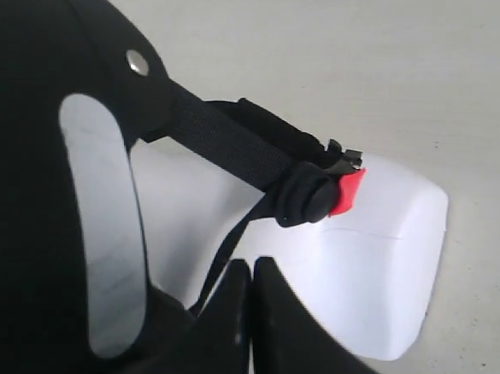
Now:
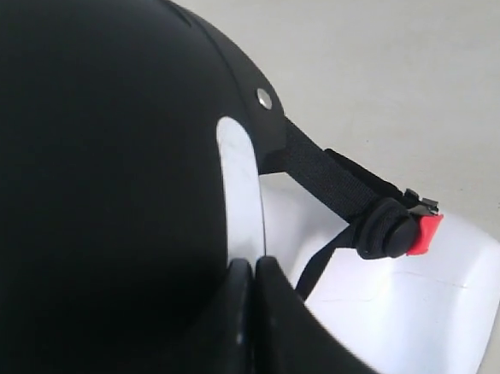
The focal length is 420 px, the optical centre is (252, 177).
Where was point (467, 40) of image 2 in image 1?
out of view
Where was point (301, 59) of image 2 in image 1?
[231, 2]
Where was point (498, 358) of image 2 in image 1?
[444, 304]
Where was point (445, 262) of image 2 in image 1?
[378, 213]
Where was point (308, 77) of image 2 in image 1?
[239, 22]
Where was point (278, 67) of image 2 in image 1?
[208, 14]
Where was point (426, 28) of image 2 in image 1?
out of view
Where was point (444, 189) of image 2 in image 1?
[382, 133]
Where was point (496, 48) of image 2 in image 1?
out of view
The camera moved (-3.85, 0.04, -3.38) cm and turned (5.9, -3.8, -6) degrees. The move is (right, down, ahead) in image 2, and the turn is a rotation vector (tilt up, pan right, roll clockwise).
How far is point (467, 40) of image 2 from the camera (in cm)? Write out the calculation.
Match in image 1: out of view, so can't triangulate
Depth ~ 39.4 cm
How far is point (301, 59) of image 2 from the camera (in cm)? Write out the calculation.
Match in image 1: (231, 2)
Lens distortion: small
With the camera's turn undone = (231, 2) rotated by (-5.9, 3.8, 6) degrees = (275, 51)
Disparity in x = 275 - 301 = -26 px
Pixels from centre = 275 - 252 = 23 px
Depth = (focal length * move right - pixels from centre * move ahead) / disparity = (420 * (-3.85) - 23 * (-3.38)) / (-26) = (-1617 - (-77.74)) / (-26) = -1539.26 / (-26) = 59.2 cm
